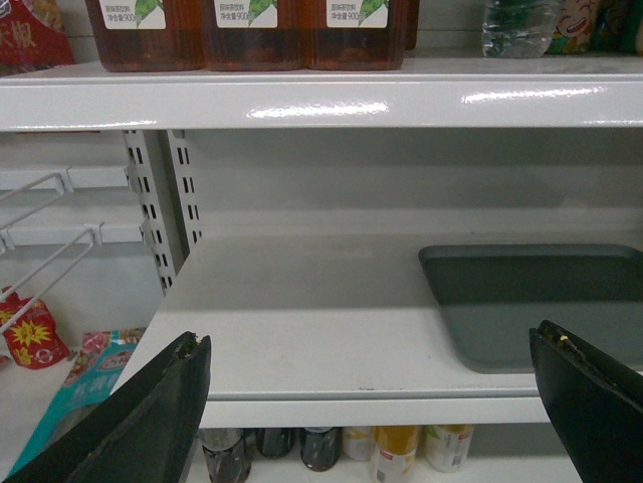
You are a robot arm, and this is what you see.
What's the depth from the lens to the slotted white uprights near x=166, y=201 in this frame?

0.673 m

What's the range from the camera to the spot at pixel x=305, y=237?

0.683 m

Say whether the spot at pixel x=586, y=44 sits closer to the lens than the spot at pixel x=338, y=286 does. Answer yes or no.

yes

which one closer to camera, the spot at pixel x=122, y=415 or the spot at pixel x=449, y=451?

the spot at pixel x=122, y=415

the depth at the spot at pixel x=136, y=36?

0.264 m

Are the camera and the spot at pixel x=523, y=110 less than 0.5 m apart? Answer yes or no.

yes

